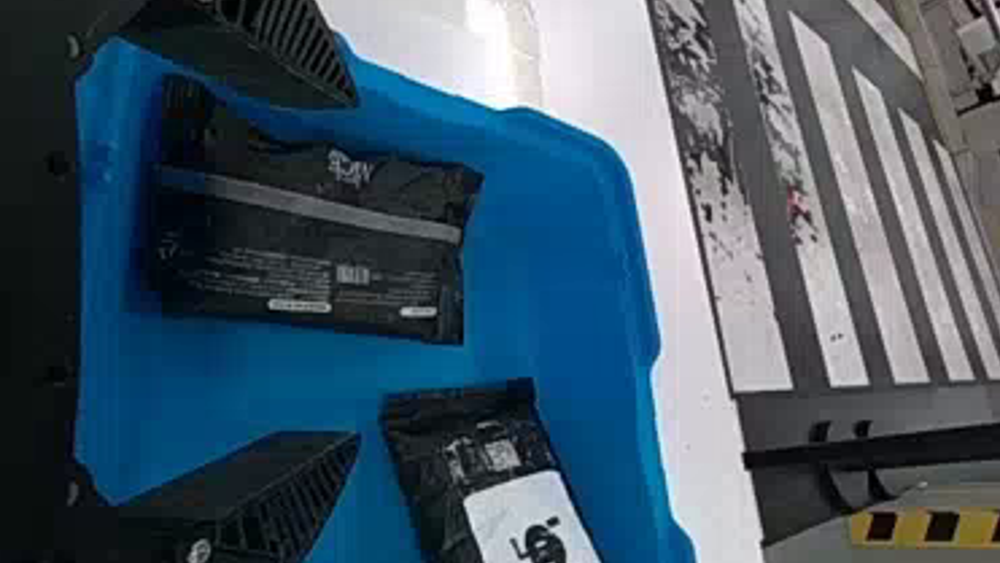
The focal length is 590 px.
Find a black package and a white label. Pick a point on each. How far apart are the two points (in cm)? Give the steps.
Black package: pixel (308, 235), depth ≈ 23.0 cm
White label: pixel (537, 553), depth ≈ 24.1 cm
Difference in the image plane ≈ 15.9 cm
Depth difference = 24.1 - 23.0 = 1.1 cm
Distance = sqrt(difference in the image plane^2 + depth difference^2) = sqrt(15.9^2 + 1.1^2) = 15.9 cm
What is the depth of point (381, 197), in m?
0.254
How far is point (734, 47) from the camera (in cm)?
275.0
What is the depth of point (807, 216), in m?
2.715
